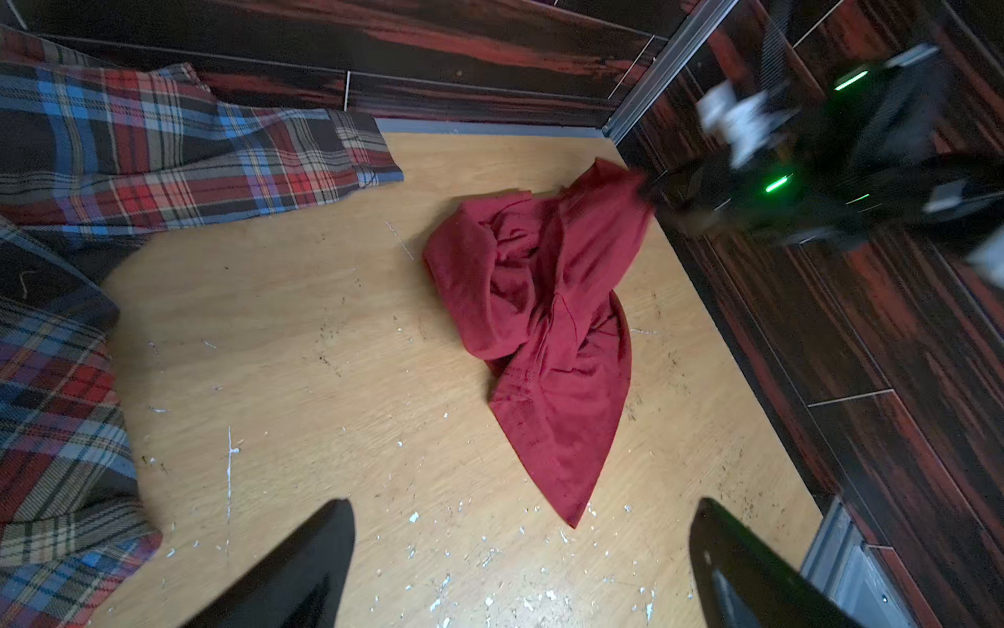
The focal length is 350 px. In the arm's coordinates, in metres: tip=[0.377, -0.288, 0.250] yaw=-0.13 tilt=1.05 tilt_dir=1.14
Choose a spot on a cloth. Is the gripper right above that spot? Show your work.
Cloth: at (543, 326)
Going straight down, the gripper lands at: (367, 526)
Gap right in the image: about 0.141 m
Gap up in the image: about 0.176 m
Image right, in the arm's axes = (cos(yaw), sin(yaw)) = (cos(-0.13), sin(-0.13)) = (0.992, -0.130)
Image up, in the arm's axes = (-sin(yaw), cos(yaw)) = (0.130, 0.992)
Move = gap right * image right + gap up * image up = 0.141 * (0.992, -0.130) + 0.176 * (0.130, 0.992) = (0.163, 0.156) m
New position = tip + move = (0.377, -0.288) + (0.163, 0.156) = (0.540, -0.132) m
Distance to move = sqrt(0.163^2 + 0.156^2) = 0.226 m
Lined up (within 0.02 m)? 0.226 >= 0.02, so no
